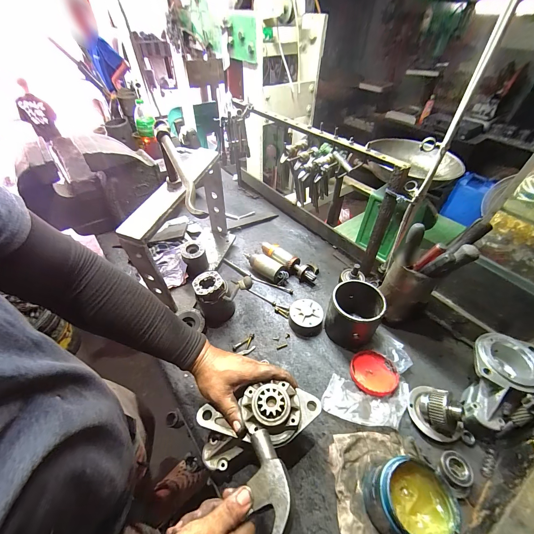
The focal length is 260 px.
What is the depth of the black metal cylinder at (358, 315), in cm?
58.1
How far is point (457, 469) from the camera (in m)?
0.411
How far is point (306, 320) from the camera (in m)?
0.597
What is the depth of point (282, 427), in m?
0.373
